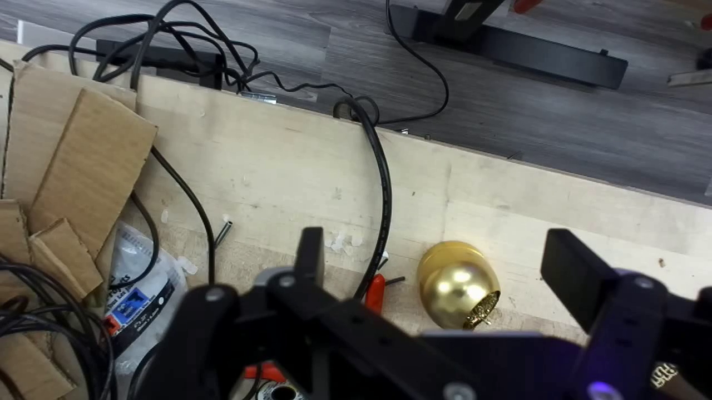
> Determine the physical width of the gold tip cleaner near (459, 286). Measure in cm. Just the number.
6.5
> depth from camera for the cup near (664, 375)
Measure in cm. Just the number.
35.4
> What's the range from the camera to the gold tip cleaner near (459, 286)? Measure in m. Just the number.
0.319
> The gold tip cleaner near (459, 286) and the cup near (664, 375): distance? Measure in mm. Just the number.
208
